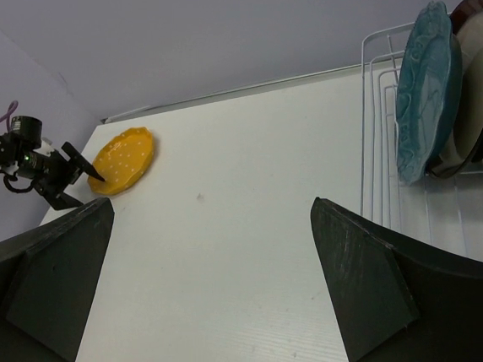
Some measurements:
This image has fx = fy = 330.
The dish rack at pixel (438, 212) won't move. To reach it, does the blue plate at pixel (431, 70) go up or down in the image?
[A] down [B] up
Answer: [A] down
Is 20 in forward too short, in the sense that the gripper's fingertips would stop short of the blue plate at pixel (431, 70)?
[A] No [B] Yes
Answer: [A] No
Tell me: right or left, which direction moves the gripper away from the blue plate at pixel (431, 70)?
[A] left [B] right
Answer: [A] left
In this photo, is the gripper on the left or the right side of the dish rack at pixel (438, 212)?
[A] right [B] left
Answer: [B] left
